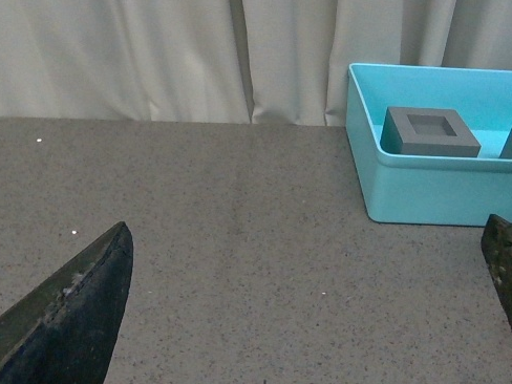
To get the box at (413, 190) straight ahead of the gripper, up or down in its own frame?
Go down.
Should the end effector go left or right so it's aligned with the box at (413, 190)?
Right, judging by the image.
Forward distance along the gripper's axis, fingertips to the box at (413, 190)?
That'd be 29.3 cm.
